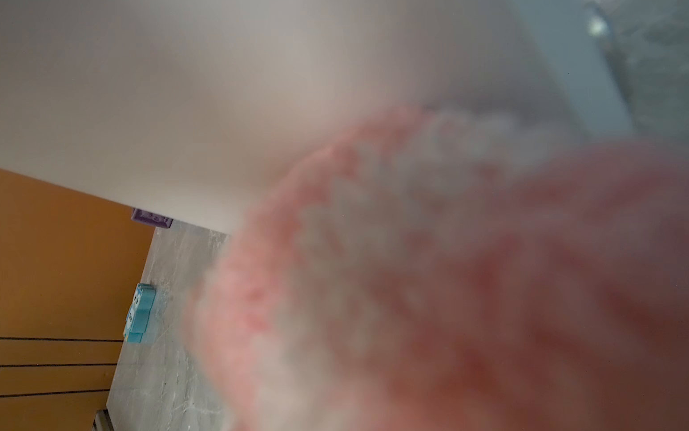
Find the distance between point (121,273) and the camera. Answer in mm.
520
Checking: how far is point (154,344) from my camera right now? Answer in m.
0.364
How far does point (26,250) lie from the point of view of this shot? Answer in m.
0.435
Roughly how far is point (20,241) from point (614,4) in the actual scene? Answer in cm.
70.5
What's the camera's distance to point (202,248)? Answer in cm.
33.6
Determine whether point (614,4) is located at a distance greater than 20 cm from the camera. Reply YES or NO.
NO.
